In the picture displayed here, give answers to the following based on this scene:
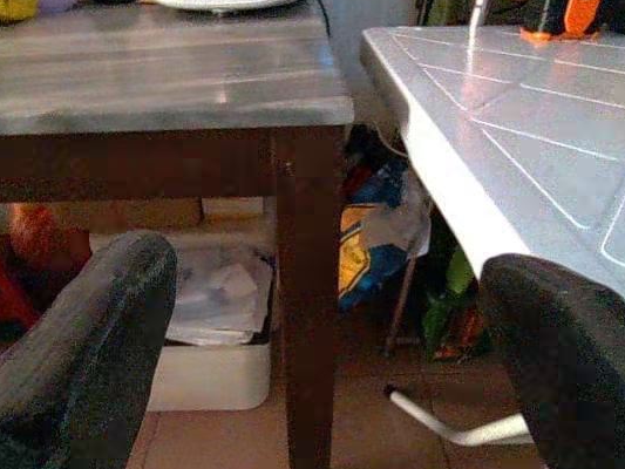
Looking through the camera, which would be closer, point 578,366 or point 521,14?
point 578,366

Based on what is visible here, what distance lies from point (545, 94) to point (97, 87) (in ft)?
1.207

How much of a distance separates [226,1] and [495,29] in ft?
1.184

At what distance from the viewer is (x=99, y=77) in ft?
1.344

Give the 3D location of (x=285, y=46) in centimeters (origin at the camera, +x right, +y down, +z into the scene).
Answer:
(-2.9, -20.3, 50.5)

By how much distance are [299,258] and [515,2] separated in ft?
1.458

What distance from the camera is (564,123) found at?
323 mm

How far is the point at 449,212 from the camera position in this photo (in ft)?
0.899

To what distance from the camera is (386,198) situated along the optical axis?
0.772m

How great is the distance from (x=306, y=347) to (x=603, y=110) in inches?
13.92

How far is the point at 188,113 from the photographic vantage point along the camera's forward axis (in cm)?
34.7

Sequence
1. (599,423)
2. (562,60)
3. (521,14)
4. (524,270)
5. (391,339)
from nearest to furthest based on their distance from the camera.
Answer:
(599,423) < (524,270) < (562,60) < (521,14) < (391,339)

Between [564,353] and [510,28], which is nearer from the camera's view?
[564,353]

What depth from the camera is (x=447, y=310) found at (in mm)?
901

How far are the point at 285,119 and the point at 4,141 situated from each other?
0.717 feet

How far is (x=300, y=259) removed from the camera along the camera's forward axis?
450 millimetres

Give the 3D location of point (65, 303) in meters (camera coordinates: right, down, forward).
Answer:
(-0.038, 0.011, 0.071)

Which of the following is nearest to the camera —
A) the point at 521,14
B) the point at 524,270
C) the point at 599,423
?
the point at 599,423

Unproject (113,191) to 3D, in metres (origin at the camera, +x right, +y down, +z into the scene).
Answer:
(-0.170, -0.037, 0.396)

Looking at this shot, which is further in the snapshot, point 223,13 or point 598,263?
point 223,13

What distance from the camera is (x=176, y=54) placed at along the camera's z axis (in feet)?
1.583

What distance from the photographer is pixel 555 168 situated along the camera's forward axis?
0.263 metres

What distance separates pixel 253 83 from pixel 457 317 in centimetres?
69.2
